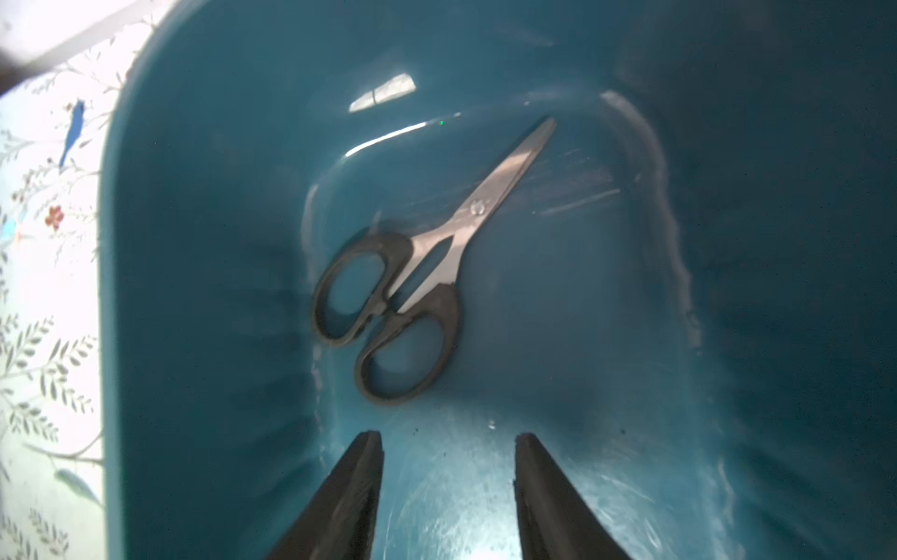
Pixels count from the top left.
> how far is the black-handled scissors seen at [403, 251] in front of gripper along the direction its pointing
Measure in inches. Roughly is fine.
2 inches
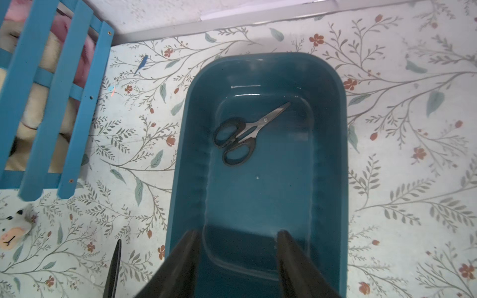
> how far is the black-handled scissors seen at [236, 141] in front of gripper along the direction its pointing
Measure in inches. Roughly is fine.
6 inches
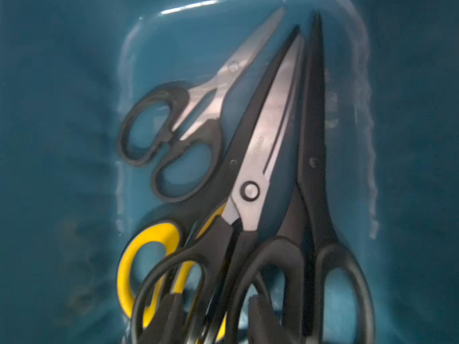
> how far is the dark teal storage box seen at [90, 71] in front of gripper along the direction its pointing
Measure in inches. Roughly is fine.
3 inches
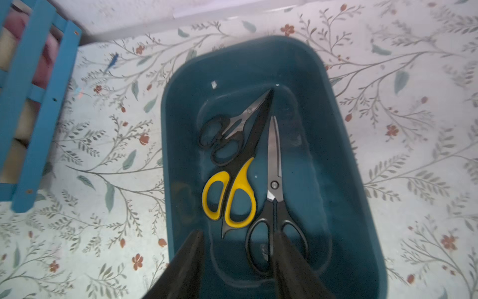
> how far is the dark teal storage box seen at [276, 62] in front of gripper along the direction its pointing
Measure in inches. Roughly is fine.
6 inches
